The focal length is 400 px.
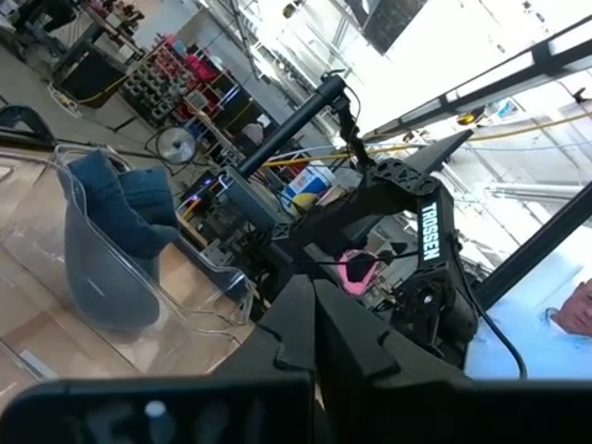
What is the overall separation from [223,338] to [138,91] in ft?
13.41

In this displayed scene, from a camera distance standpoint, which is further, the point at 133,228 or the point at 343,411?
the point at 133,228

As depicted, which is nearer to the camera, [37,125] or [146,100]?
[37,125]

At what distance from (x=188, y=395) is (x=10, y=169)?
34.4cm

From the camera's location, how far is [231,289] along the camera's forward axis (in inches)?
24.90

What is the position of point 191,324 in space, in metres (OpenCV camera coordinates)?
(-0.121, 0.119, 0.457)

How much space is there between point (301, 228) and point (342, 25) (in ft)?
13.53

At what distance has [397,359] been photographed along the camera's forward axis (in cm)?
6.4

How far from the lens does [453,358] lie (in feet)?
1.25

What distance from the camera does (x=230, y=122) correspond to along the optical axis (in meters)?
4.14

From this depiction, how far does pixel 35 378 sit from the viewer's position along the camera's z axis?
257 mm

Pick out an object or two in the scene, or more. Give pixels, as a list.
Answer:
- person [590,313]

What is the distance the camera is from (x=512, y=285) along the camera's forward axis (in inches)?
28.12

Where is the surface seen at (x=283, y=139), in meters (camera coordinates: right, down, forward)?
(-0.036, -0.217, 1.062)

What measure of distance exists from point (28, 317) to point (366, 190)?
1.622 ft

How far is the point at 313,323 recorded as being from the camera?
3.07 inches

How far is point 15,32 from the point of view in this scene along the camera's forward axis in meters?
3.12

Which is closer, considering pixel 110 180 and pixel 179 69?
pixel 110 180
